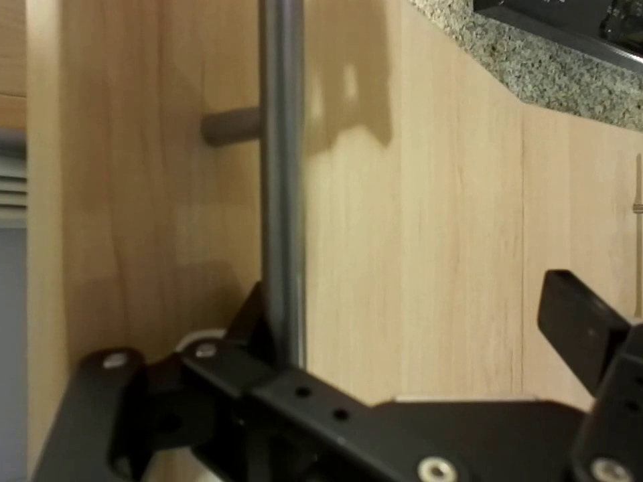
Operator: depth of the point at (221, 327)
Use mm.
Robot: 156
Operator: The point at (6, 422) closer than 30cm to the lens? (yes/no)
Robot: no
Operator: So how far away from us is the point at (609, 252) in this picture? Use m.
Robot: 0.519
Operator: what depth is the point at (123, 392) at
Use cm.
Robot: 9.7
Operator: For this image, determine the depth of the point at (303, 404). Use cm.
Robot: 8.8
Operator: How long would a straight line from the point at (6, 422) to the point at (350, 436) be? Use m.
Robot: 0.502
